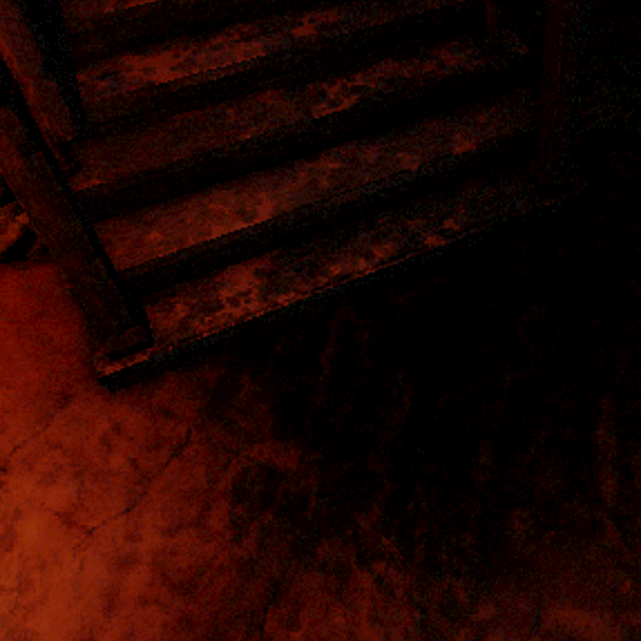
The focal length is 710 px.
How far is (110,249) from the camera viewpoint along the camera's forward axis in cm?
255

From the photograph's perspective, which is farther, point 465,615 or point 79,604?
point 79,604

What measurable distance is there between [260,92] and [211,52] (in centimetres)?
22

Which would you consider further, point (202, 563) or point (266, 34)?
point (266, 34)

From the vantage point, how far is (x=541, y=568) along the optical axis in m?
1.99

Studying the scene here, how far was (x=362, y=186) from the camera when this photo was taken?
2.56 metres

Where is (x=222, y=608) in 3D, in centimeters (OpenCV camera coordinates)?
(-23, 73, 210)

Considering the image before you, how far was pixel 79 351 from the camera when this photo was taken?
272cm

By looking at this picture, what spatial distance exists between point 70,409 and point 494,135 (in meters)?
1.74

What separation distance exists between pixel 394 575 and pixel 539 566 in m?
0.39

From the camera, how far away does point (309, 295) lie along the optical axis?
2.53 m

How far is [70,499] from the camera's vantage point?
2367 millimetres

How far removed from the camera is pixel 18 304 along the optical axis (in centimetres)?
287

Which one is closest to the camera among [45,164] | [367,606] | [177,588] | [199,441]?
[45,164]

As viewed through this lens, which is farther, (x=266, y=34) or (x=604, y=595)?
(x=266, y=34)

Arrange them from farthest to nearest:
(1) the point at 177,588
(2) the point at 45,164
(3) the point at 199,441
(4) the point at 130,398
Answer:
(4) the point at 130,398 → (3) the point at 199,441 → (1) the point at 177,588 → (2) the point at 45,164

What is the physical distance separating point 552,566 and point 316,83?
184 cm

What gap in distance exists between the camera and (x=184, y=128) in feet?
8.60

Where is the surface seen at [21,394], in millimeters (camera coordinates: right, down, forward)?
(-947, 211, 2641)

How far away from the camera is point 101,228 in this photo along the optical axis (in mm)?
2619

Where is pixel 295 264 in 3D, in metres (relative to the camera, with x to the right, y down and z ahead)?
(-0.07, -0.21, 2.61)

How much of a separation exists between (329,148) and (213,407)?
1020 mm

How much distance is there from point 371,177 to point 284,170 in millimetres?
330
